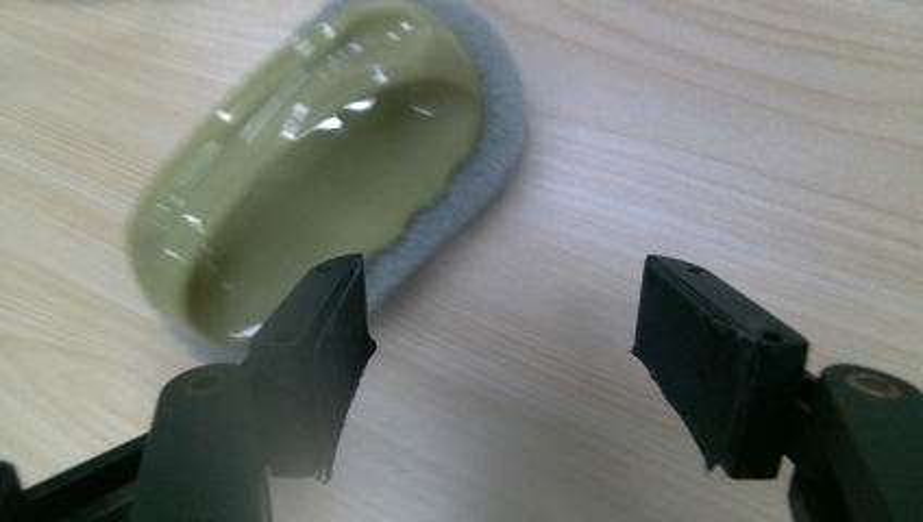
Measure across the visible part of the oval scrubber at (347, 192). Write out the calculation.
Actual span ~ 6.9 cm
Endpoints: (245, 86), (419, 266)
Span in pixels = sqrt((419 - 245)**2 + (266 - 86)**2) = 250 px
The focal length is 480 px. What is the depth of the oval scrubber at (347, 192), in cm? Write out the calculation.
Depth = focal length * actual span / span in pixels = 480 * 6.9 / 250 = 13.2 cm
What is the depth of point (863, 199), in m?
0.14
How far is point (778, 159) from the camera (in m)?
0.14
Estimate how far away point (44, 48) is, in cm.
19.1
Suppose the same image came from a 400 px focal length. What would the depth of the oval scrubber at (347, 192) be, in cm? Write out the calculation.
Depth = focal length * actual span / span in pixels = 400 * 6.9 / 250 = 11.0 cm
